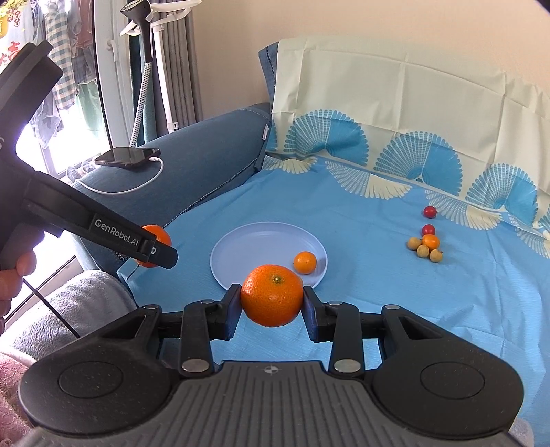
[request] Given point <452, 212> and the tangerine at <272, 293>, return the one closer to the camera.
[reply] tangerine at <272, 293>
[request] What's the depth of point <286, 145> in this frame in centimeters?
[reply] 75.7
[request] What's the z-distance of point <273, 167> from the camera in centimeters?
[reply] 73.8
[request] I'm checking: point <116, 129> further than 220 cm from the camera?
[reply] No
